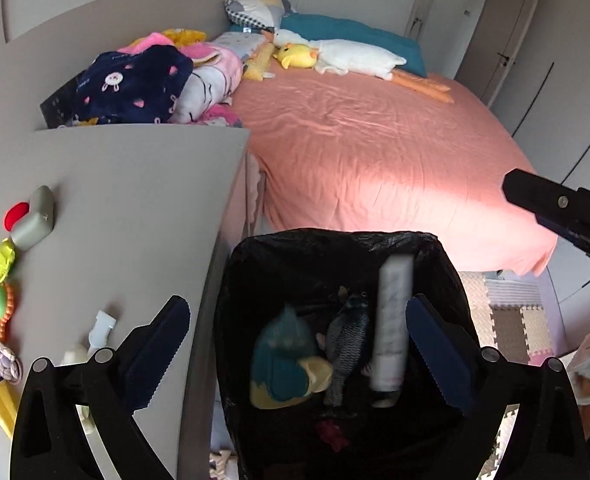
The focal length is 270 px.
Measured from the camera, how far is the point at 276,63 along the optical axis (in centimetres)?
114.0

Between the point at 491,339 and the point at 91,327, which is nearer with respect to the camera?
the point at 91,327

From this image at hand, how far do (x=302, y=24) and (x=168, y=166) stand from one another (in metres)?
1.62

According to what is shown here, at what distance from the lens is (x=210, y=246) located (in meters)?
0.23

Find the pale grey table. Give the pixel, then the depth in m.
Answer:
(135, 197), 0.247 m

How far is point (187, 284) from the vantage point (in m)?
0.21

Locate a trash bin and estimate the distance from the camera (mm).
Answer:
(255, 266), 359 mm

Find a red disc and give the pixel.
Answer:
(16, 214)

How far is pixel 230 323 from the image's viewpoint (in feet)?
0.96

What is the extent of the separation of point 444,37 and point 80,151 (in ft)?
14.35

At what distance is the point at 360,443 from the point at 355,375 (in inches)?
5.19

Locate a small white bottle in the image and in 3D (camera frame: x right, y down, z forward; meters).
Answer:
(98, 335), at (-0.156, 0.077, 0.158)

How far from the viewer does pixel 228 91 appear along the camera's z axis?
0.76 meters

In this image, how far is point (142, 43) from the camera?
0.40m

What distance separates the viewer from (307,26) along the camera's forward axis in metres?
1.26

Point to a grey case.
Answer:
(38, 219)

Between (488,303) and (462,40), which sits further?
(462,40)

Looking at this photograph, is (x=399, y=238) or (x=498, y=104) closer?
(x=399, y=238)

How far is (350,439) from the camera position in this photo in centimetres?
35.1

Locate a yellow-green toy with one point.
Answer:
(1,262)

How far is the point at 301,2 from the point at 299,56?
155.4cm

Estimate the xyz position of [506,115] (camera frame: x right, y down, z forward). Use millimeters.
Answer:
(1978, -1144, 1683)

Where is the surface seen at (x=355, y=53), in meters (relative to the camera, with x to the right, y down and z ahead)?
(0.320, -0.986, 1.131)
